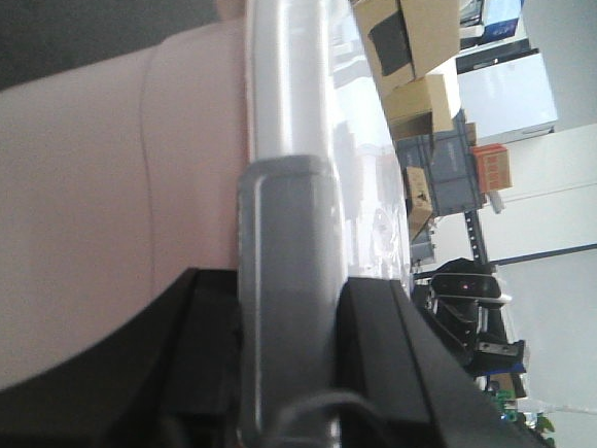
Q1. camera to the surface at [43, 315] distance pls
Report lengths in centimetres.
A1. 15.0 cm

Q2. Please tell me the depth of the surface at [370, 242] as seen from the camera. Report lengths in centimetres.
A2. 19.5 cm

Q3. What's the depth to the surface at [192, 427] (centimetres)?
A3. 7.1 cm

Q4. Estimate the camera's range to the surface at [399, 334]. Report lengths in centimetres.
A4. 9.0 cm

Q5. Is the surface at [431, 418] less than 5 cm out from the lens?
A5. No

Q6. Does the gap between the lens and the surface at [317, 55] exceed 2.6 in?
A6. Yes

